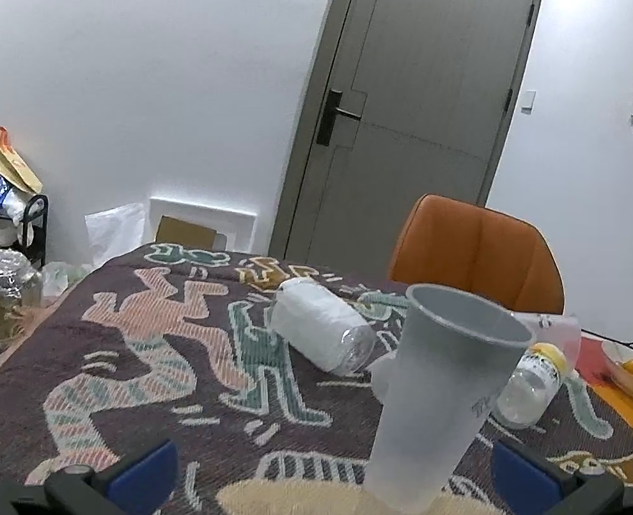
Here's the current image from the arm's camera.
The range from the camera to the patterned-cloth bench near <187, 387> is 0.4 meters.
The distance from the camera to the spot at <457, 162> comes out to 2.0 meters.
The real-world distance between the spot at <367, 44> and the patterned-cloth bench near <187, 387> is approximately 1.8 meters.
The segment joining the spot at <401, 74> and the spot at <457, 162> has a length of 0.5 meters.
